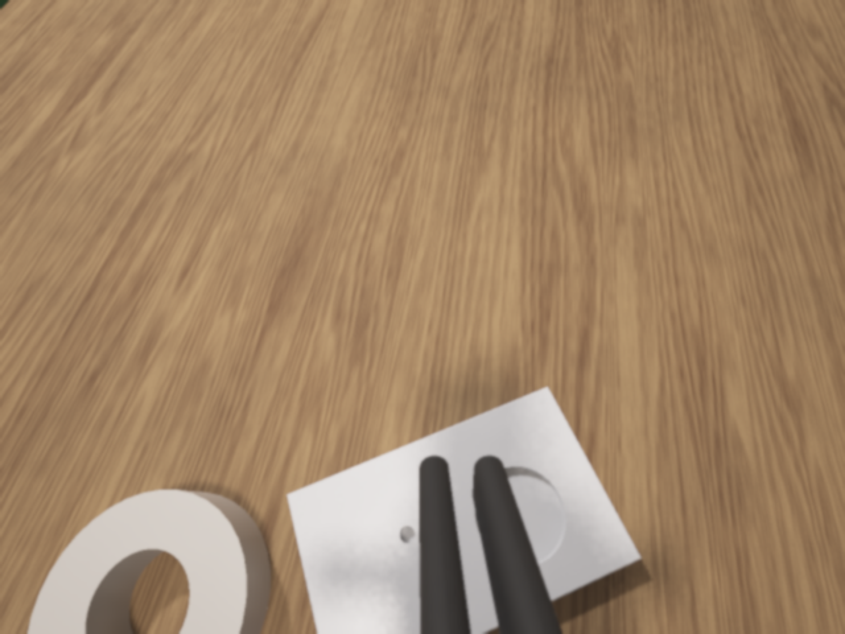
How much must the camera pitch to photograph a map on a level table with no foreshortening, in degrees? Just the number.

26

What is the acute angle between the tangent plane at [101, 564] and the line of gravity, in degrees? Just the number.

90

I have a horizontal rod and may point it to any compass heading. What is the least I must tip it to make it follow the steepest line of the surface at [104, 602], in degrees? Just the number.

90

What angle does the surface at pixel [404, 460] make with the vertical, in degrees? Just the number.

90

